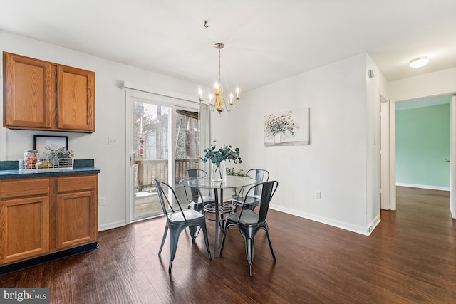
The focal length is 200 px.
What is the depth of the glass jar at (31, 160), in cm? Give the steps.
Endpoints: (30, 149), (30, 168)
Actual span ≈ 22.2 cm
Span in pixels = 168 - 149 = 19 px
Distance from the camera = focal length · actual span / span in pixels = 200 · 22.2 / 19 = 233.7 cm
